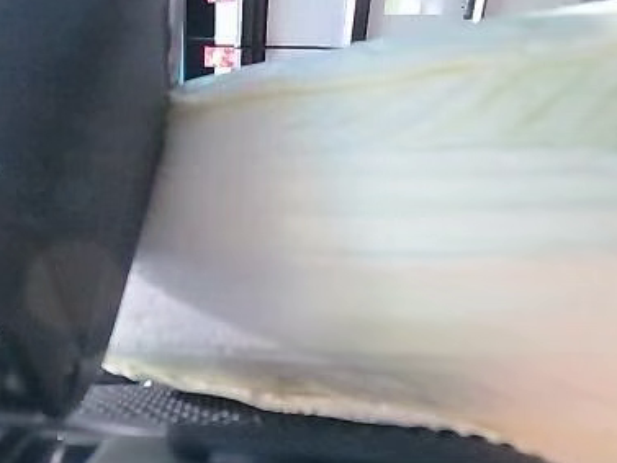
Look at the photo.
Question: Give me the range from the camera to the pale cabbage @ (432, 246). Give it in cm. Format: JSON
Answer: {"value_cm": 7.9}

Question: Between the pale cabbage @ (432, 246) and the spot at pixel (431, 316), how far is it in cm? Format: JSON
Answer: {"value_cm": 1.1}

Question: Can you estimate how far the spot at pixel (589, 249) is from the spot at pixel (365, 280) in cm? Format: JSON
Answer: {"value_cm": 3.0}

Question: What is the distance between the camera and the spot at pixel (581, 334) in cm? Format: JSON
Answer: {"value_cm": 8.0}

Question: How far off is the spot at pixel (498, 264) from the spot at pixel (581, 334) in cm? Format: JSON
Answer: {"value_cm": 1.5}

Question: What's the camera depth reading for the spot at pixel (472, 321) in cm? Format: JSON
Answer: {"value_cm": 8.0}

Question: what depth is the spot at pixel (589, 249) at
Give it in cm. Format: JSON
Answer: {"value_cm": 7.9}

